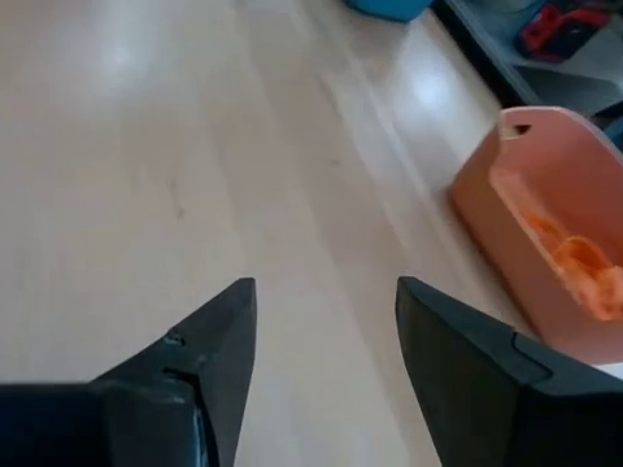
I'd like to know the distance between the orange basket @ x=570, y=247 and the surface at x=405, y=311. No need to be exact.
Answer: 22 cm
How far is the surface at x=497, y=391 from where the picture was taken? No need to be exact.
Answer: 7 cm
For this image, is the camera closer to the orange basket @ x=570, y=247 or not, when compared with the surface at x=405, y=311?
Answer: No
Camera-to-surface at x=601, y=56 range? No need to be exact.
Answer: 322 cm
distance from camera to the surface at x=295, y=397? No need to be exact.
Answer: 18 cm
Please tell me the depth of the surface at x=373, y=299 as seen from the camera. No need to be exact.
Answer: 23 cm
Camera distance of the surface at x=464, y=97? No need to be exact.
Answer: 38 cm
